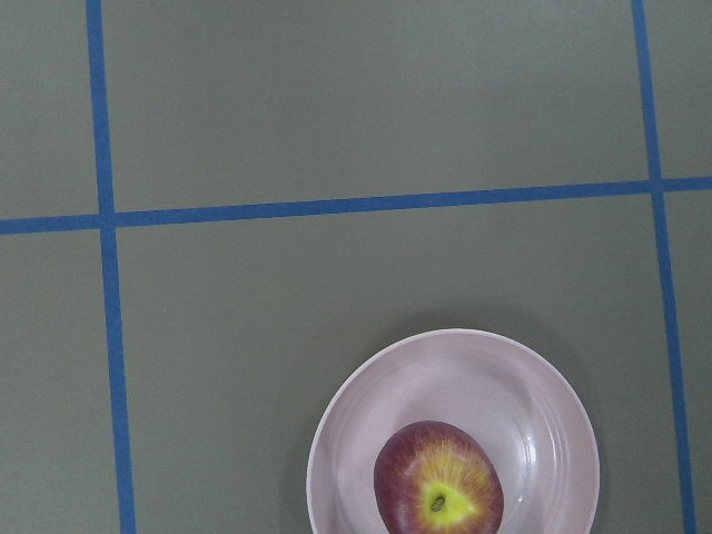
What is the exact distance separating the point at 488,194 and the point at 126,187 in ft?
0.850

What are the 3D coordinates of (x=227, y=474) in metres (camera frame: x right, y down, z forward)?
(-0.089, 0.142, 0.357)

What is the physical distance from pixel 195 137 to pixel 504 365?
10.68 inches

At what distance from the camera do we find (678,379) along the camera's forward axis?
0.393 metres

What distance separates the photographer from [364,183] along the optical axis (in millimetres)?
374

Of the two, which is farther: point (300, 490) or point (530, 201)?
point (530, 201)

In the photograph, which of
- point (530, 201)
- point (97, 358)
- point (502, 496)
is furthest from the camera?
point (530, 201)

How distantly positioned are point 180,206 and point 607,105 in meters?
0.328

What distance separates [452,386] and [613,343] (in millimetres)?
129

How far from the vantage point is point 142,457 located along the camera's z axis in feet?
1.155

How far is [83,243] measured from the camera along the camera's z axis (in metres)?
0.354

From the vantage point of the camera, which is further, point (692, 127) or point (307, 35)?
point (692, 127)

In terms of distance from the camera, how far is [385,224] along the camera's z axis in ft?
1.229

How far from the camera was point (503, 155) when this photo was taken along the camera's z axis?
385mm

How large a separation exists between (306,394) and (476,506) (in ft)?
0.438

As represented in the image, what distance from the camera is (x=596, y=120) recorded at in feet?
1.291

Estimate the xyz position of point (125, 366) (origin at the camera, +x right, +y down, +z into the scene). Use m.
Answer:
(-0.158, 0.067, 0.353)

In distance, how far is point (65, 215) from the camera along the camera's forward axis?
353mm

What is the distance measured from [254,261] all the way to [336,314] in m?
0.069

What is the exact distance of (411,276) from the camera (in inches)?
14.77

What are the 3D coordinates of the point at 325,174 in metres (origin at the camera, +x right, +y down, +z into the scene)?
(-0.022, -0.069, 0.372)

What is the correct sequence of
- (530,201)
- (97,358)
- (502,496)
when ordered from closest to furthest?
(502,496), (97,358), (530,201)
